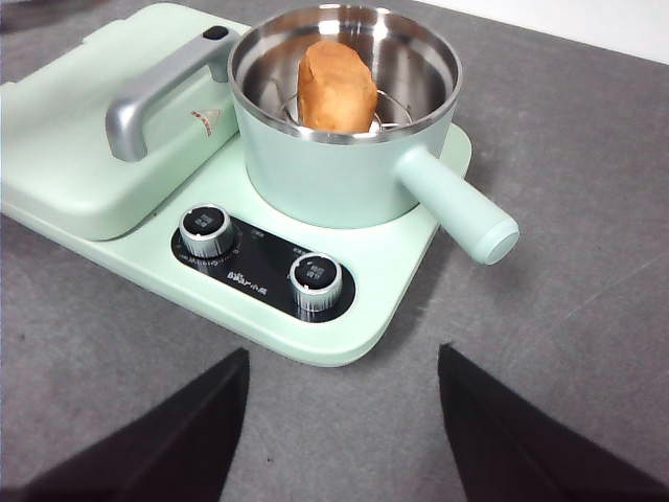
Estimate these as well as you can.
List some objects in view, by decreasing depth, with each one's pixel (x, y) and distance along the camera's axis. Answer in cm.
- light green electric cooker: [134, 151], 32.3 cm
- brown bread: [337, 91], 30.9 cm
- light green pot: [322, 179], 30.2 cm

